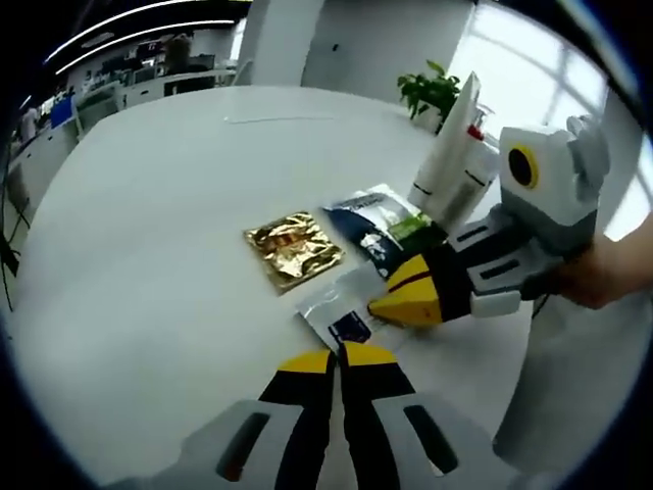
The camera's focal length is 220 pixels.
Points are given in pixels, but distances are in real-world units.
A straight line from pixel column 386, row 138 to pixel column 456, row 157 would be 12.5 inches long.
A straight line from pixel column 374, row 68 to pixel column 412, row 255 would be 119.3 inches long.
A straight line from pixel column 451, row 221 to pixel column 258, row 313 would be 8.9 inches long.
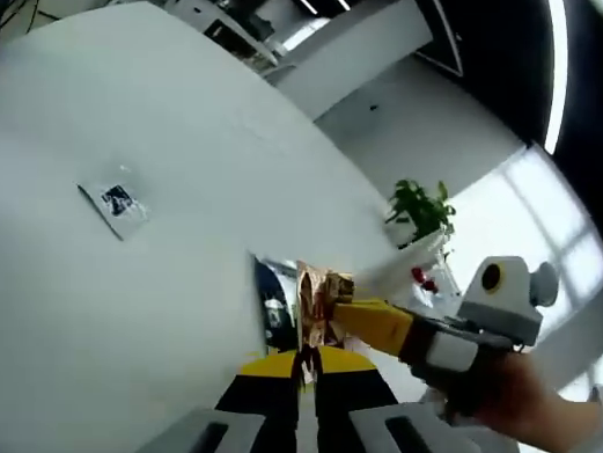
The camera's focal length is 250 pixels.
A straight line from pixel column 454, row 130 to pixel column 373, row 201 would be 87.6 inches long.
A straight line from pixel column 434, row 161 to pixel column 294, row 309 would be 112.6 inches long.
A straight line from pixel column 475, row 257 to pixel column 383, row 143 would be 71.5 inches long.
